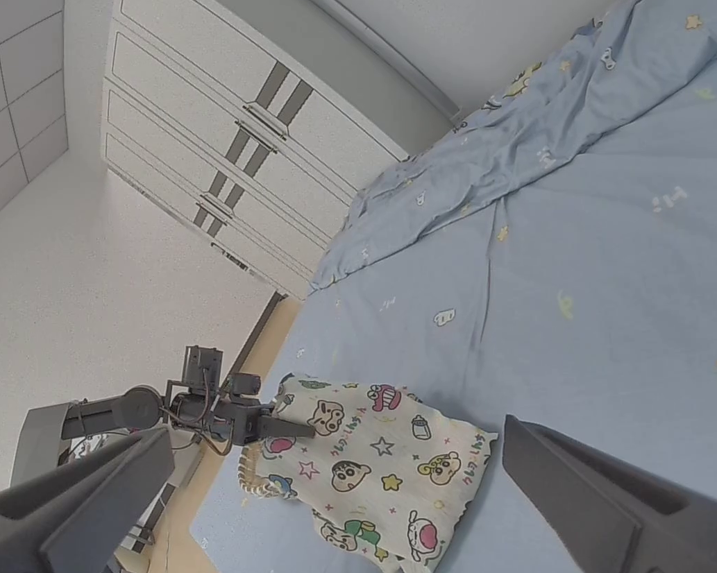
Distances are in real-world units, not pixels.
- How far apart, point to point, are pixel (104, 377) and pixel (628, 280)?
- 378.6 cm
- Relative to the camera, is pixel (240, 84) farther off than pixel (104, 377)?
- No
- Camera-to-pixel (596, 143) range?
- 55.9 cm
- Find the depth of pixel (628, 280).
- 39.0 cm
- distance from camera to pixel (634, 423)?
- 29.9 cm
- Quick one: depth of pixel (614, 174)?
- 49.1 cm
- Tell me how far into the scene pixel (355, 83) sits, measured from the camera.
- 135.3 cm
